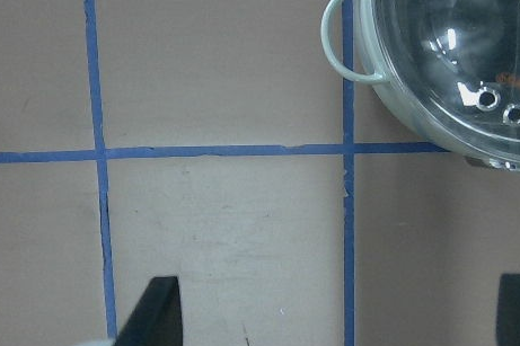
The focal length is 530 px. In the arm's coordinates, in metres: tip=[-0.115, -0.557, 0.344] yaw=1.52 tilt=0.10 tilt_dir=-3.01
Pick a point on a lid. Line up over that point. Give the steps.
Lid: at (514, 69)
Spot straight below the gripper: (328, 161)
Gap right in the picture: about 0.156 m
Gap up in the picture: about 0.081 m
Picture right, in the arm's axes = (cos(yaw), sin(yaw)) = (cos(1.52), sin(1.52)) = (0.051, 0.999)
Picture up, in the arm's axes = (-sin(yaw), cos(yaw)) = (-0.999, 0.051)
Move = gap right * picture right + gap up * picture up = 0.156 * (0.051, 0.999) + 0.081 * (-0.999, 0.051) = (-0.073, 0.160) m
Goal = tip + move = (-0.115, -0.557) + (-0.073, 0.160) = (-0.188, -0.397) m
Length of the move = sqrt((-0.073)^2 + 0.160^2) = 0.176 m
Lined up already (within 0.02 m)? 0.176 >= 0.02, so no
